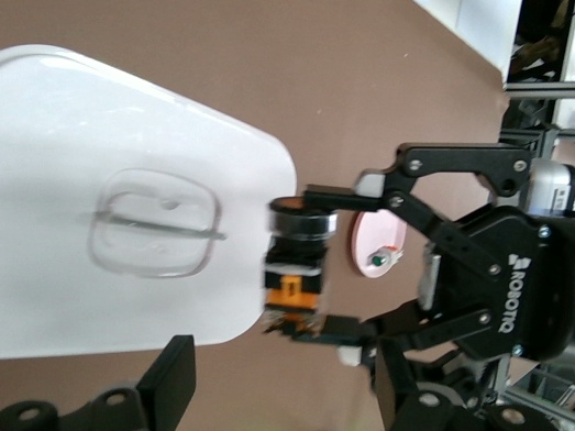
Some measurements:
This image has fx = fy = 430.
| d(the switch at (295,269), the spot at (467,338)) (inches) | 3.9 |
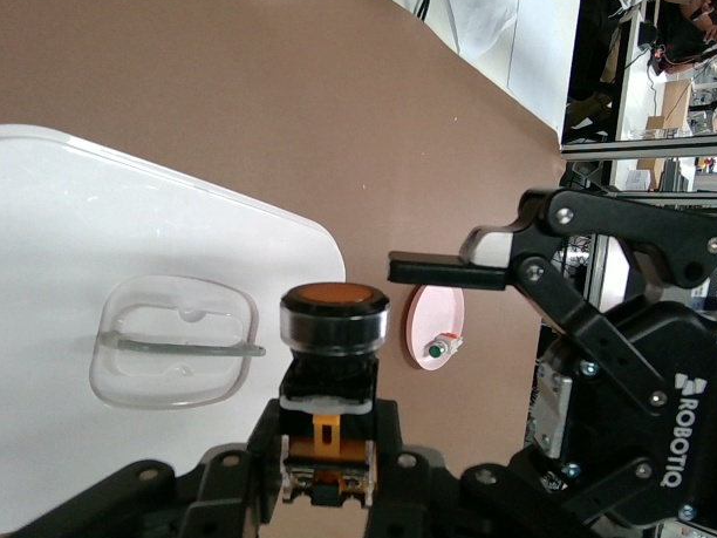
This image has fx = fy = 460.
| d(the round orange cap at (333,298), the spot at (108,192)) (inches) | 8.4 |
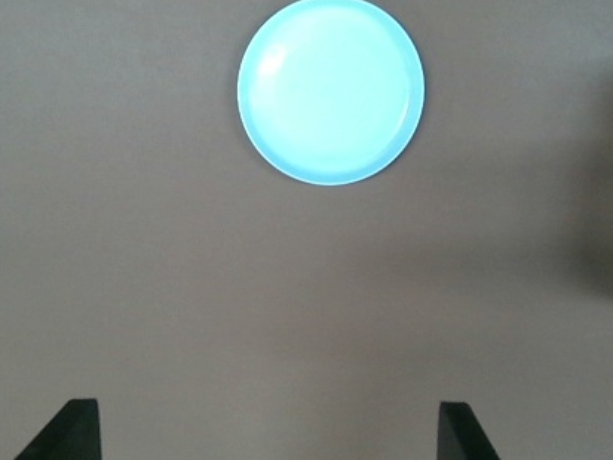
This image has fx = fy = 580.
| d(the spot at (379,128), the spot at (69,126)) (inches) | 12.9 |
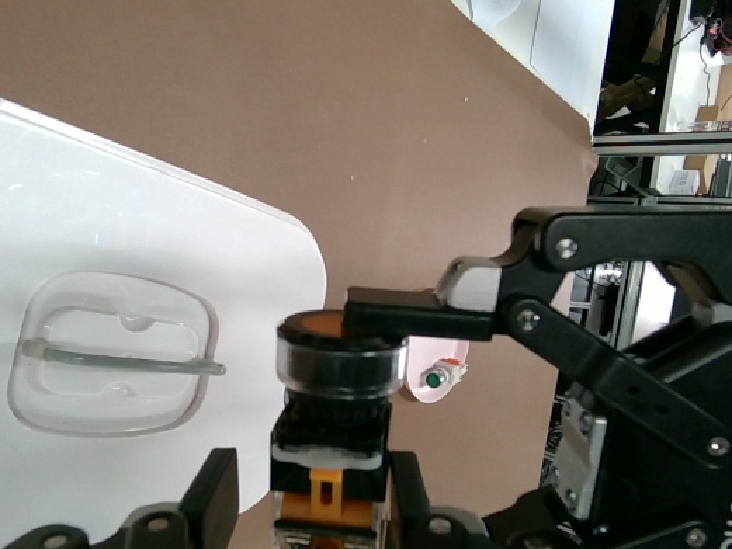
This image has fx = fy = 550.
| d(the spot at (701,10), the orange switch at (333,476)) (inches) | 91.9 |
